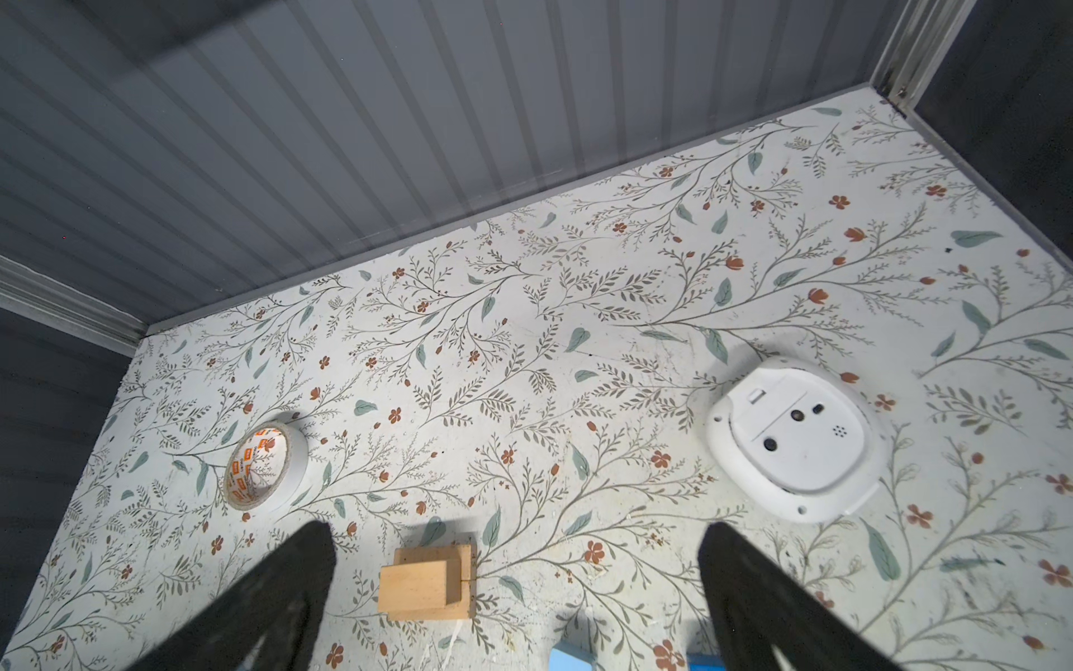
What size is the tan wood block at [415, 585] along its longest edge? 65 millimetres.
